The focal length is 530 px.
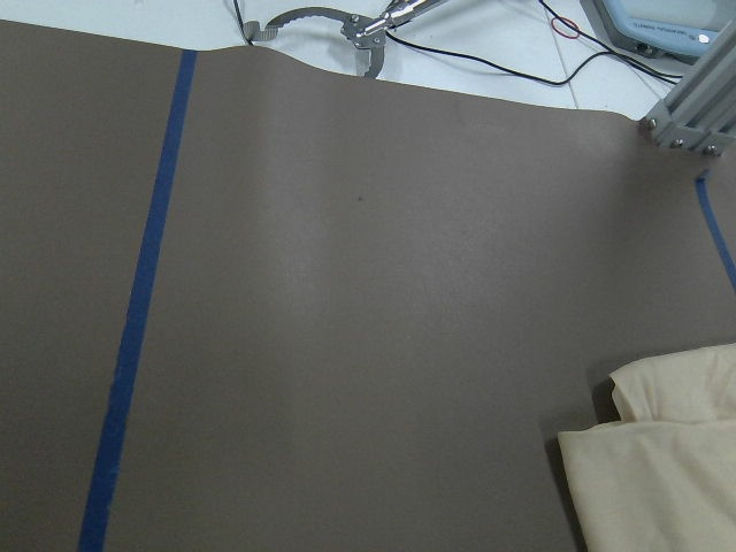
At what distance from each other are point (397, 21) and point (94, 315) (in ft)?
1.501

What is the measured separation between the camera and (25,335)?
25.7 centimetres

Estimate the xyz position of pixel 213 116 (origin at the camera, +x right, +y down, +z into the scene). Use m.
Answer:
(-0.102, -0.107, 0.351)

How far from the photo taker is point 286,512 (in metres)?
0.245

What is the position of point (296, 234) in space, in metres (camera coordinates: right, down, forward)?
(-0.043, -0.027, 0.321)

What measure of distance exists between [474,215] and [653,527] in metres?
0.207

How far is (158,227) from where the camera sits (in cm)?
30.2

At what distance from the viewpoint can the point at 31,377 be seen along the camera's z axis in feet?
0.815

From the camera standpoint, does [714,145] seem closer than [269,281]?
No

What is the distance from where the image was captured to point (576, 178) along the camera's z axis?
1.318 feet

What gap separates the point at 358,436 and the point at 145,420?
102 mm

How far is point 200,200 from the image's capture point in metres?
0.317

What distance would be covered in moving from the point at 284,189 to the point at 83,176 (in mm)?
115

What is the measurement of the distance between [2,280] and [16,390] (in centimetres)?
6.0

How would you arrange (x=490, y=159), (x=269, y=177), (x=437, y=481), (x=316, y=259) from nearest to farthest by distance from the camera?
1. (x=437, y=481)
2. (x=316, y=259)
3. (x=269, y=177)
4. (x=490, y=159)

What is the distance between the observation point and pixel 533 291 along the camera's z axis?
341 mm

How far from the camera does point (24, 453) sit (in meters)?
0.233

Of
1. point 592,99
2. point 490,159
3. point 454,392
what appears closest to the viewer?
point 454,392

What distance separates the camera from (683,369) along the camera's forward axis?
12.86 inches

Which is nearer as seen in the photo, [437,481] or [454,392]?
[437,481]

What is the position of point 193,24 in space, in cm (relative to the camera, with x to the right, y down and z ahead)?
(-17.8, -25.9, 54.4)

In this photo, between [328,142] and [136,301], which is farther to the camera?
[328,142]

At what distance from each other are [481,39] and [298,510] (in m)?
0.585
